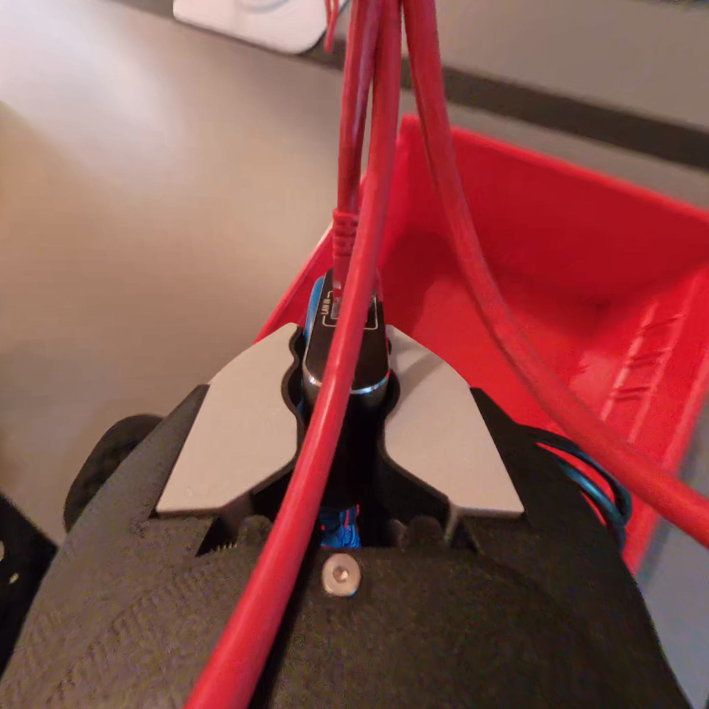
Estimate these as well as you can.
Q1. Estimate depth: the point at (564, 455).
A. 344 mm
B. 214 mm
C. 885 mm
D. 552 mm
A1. B

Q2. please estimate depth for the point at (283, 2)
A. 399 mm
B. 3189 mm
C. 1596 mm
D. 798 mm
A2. A

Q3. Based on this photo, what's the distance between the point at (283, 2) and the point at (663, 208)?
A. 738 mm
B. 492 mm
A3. B

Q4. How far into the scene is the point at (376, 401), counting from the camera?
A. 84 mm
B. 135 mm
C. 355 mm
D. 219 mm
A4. A

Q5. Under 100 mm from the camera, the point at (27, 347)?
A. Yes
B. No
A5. B

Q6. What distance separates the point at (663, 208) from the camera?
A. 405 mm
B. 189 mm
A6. B

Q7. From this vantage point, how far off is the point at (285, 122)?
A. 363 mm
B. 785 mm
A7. A

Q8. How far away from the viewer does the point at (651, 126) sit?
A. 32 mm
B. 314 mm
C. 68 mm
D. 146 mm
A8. B

